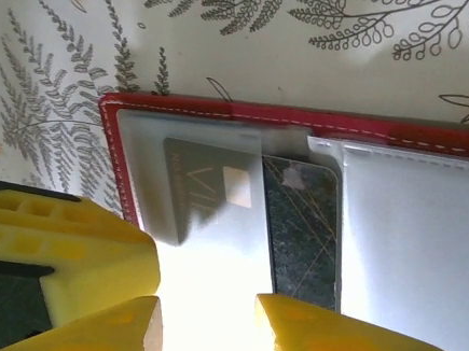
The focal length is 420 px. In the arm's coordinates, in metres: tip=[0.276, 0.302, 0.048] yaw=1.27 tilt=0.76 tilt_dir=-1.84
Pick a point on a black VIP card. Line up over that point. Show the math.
Black VIP card: at (211, 181)
Spot straight below the gripper: (280, 253)
Error right in the image ≈ -0.022 m
Error up in the image ≈ 0.014 m
Image right, in the arm's axes = (cos(yaw), sin(yaw)) = (cos(1.27), sin(1.27)) = (0.296, 0.955)
Image up, in the arm's axes = (-sin(yaw), cos(yaw)) = (-0.955, 0.296)
Move = error right * image right + error up * image up = -0.022 * (0.296, 0.955) + 0.014 * (-0.955, 0.296) = (-0.020, -0.017) m
Goal = tip + move = (0.276, 0.302) + (-0.020, -0.017) = (0.256, 0.285) m
Distance to move = sqrt((-0.020)^2 + (-0.017)^2) = 0.026 m
Lined up to begin with (within 0.02 m)? 0.026 >= 0.02, so no
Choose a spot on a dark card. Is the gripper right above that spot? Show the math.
Dark card: at (302, 192)
Spot straight below the gripper: (280, 253)
Error right in the image ≈ 0.005 m
Error up in the image ≈ 0.021 m
Image right, in the arm's axes = (cos(yaw), sin(yaw)) = (cos(1.27), sin(1.27)) = (0.296, 0.955)
Image up, in the arm's axes = (-sin(yaw), cos(yaw)) = (-0.955, 0.296)
Move = error right * image right + error up * image up = 0.005 * (0.296, 0.955) + 0.021 * (-0.955, 0.296) = (-0.019, 0.011) m
Goal = tip + move = (0.276, 0.302) + (-0.019, 0.011) = (0.257, 0.313) m
Distance to move = sqrt((-0.019)^2 + 0.011^2) = 0.022 m
Lined up (within 0.02 m)? 0.022 >= 0.02, so no
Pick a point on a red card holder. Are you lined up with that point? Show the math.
Red card holder: at (333, 125)
Spot straight below the gripper: (280, 253)
Error right in the image ≈ 0.007 m
Error up in the image ≈ 0.037 m
Image right, in the arm's axes = (cos(yaw), sin(yaw)) = (cos(1.27), sin(1.27)) = (0.296, 0.955)
Image up, in the arm's axes = (-sin(yaw), cos(yaw)) = (-0.955, 0.296)
Move = error right * image right + error up * image up = 0.007 * (0.296, 0.955) + 0.037 * (-0.955, 0.296) = (-0.033, 0.018) m
Goal = tip + move = (0.276, 0.302) + (-0.033, 0.018) = (0.243, 0.320) m
Distance to move = sqrt((-0.033)^2 + 0.018^2) = 0.038 m
Lined up (within 0.02 m)? 0.038 >= 0.02, so no
